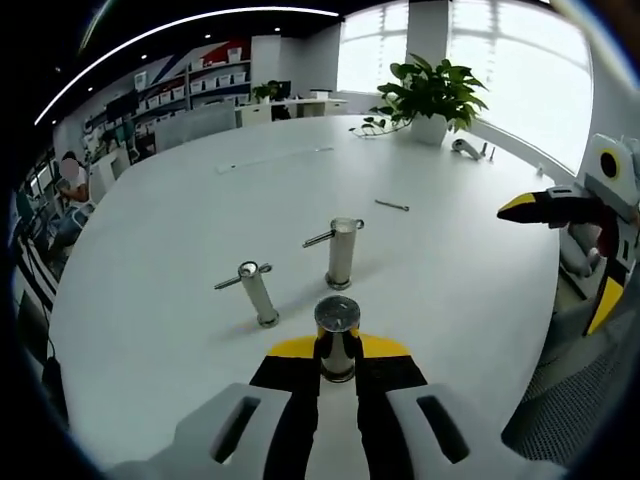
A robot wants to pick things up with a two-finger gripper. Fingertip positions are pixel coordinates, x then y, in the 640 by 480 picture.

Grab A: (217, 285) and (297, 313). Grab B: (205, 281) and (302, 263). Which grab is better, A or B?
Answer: A

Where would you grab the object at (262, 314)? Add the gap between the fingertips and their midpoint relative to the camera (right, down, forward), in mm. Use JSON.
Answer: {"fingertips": [[202, 302], [308, 289]], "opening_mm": 80, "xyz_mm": [-57, 37, 137]}

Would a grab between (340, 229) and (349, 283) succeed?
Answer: Yes

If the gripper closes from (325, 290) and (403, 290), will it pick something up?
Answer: No

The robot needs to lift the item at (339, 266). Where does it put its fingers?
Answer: [[289, 278], [374, 239]]

